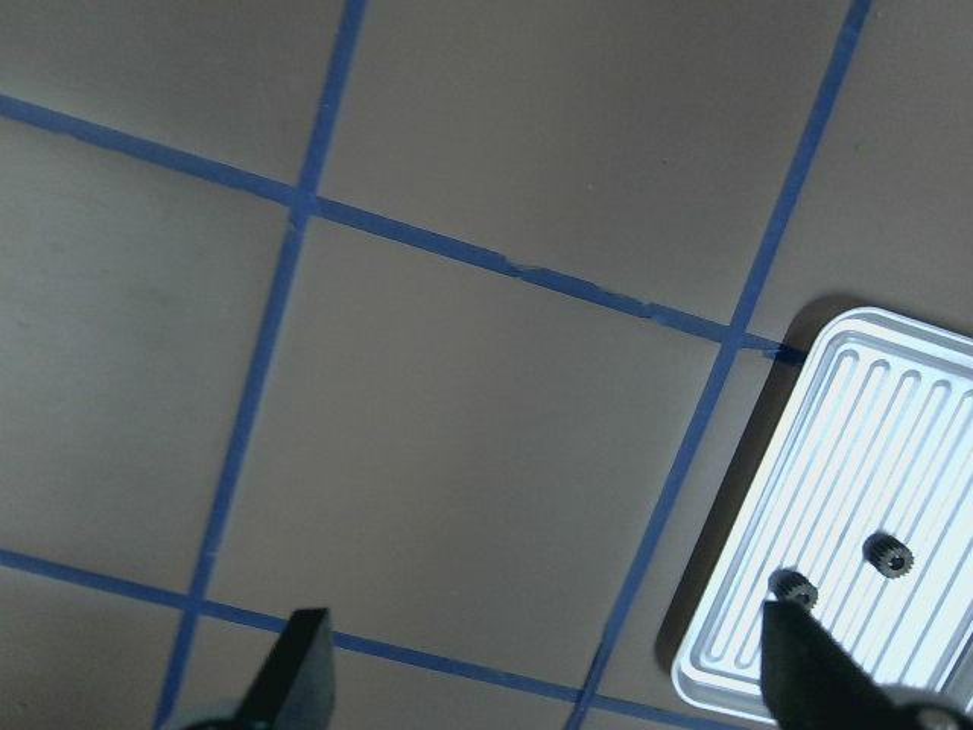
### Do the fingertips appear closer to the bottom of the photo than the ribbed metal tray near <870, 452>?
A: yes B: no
A: yes

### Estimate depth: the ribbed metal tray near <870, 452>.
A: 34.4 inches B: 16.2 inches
B: 16.2 inches

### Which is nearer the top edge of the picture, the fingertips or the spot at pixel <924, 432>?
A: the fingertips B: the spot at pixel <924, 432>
B: the spot at pixel <924, 432>

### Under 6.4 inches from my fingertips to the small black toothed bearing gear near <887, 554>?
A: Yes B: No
B: No

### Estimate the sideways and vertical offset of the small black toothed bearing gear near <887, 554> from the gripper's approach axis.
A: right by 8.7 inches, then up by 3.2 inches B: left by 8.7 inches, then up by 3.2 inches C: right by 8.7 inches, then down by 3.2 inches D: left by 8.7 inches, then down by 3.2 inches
C: right by 8.7 inches, then down by 3.2 inches

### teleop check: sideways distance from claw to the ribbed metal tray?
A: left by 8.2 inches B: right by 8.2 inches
B: right by 8.2 inches

